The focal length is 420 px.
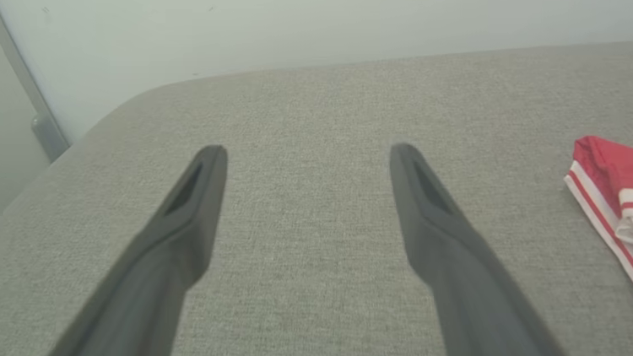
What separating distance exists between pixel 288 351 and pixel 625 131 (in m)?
0.279

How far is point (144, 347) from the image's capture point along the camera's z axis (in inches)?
2.64

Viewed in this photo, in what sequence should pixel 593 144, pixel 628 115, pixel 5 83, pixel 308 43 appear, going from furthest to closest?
pixel 5 83
pixel 308 43
pixel 628 115
pixel 593 144

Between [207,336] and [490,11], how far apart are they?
58.1 cm

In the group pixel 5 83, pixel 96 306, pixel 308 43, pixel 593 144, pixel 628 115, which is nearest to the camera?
pixel 96 306

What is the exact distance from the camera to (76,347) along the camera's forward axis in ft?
0.200

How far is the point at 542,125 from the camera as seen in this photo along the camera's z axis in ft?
1.034

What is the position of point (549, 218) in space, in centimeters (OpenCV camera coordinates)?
(14.0, 2.4, 24.7)

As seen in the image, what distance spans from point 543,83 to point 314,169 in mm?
229

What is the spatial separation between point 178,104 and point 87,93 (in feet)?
1.509

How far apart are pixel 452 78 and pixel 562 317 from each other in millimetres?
267

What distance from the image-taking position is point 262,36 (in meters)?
0.673

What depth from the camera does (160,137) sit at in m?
0.412

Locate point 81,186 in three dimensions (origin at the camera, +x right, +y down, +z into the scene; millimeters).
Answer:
(-209, 7, 372)

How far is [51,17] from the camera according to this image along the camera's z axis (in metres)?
0.715

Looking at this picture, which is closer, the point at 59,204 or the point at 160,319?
the point at 160,319

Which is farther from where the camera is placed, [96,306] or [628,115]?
[628,115]

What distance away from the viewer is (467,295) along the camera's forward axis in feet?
0.229

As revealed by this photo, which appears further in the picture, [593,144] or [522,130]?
[522,130]

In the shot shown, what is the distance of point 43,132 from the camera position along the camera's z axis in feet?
2.757

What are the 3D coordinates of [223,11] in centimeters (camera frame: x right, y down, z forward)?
(-15.4, -27.5, 65.6)

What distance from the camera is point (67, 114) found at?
2.817ft

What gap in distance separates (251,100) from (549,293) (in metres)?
0.328
